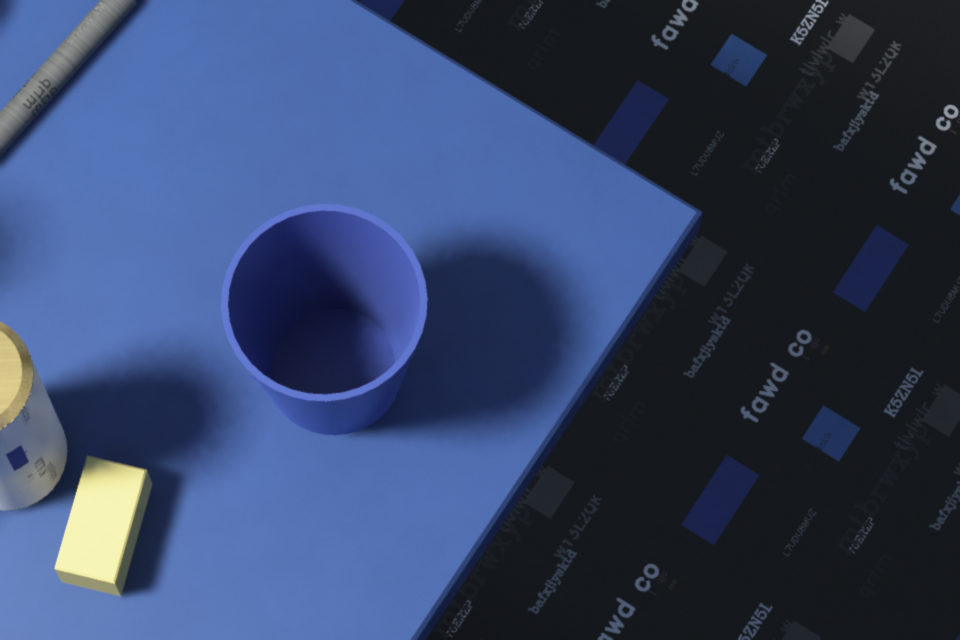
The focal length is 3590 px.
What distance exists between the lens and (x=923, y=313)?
2.43 m

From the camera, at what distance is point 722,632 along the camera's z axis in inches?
93.04

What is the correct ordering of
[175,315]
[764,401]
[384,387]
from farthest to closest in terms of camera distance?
[764,401]
[175,315]
[384,387]

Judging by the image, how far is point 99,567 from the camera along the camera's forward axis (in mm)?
1564

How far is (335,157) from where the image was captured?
5.407ft

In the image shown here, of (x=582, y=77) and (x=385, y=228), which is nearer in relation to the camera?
(x=385, y=228)

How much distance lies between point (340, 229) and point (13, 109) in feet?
0.62

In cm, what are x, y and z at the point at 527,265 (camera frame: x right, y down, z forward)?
(2.2, -2.5, 163.3)

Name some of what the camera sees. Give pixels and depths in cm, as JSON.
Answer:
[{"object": "cup", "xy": [325, 314], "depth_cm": 162.2}]

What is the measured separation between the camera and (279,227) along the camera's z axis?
153.3cm

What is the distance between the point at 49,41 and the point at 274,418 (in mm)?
210

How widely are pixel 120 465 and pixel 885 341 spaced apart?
0.95 metres

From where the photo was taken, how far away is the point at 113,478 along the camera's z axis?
5.170 feet

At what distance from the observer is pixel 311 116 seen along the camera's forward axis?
65.11 inches

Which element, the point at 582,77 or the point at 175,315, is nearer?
the point at 175,315

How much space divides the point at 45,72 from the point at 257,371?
0.718 ft

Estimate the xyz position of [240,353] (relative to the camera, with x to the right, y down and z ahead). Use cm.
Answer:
(-10.1, 1.4, 151.2)

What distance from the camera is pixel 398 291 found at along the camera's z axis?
1564 millimetres
